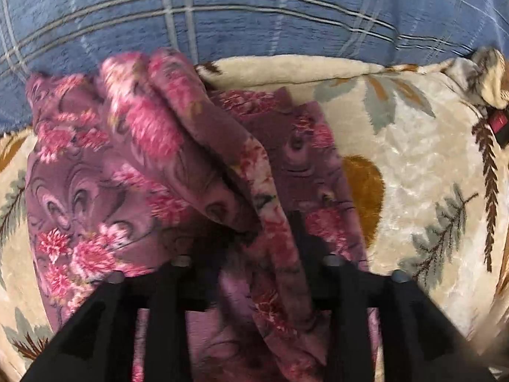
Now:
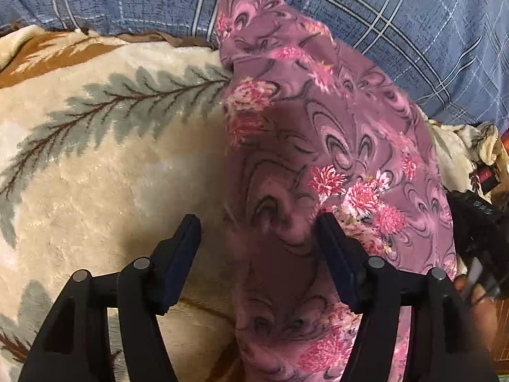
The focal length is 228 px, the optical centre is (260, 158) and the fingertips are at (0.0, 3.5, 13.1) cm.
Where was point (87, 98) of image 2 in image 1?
[12, 192]
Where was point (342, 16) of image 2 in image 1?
[128, 27]
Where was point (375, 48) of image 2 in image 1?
[200, 26]
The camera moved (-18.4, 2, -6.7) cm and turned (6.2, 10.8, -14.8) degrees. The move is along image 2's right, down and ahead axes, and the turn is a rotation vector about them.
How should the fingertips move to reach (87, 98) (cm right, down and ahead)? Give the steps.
Same point in image 1: (12, 192)
Lens distortion: too large to triangulate
Depth ≈ 11.9 cm
Right of the camera ≈ -12.0 cm
Down from the camera ≈ -4.2 cm
Offset = (right, down, depth) - fingertips = (-12.0, -4.2, 11.9) - (0.0, 3.5, 13.1) = (-12.0, -7.7, -1.2) cm
Between the fingers? no
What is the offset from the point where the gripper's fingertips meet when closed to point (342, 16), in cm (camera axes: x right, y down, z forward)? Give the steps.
Same point in image 1: (128, 27)
Lens distortion: too large to triangulate
Depth ≈ 18.3 cm
Right of the camera ≈ 8.1 cm
Down from the camera ≈ -14.1 cm
Offset = (right, down, depth) - fingertips = (8.1, -14.1, 18.3) - (0.0, 3.5, 13.1) = (8.1, -17.6, 5.2) cm
Between the fingers? no
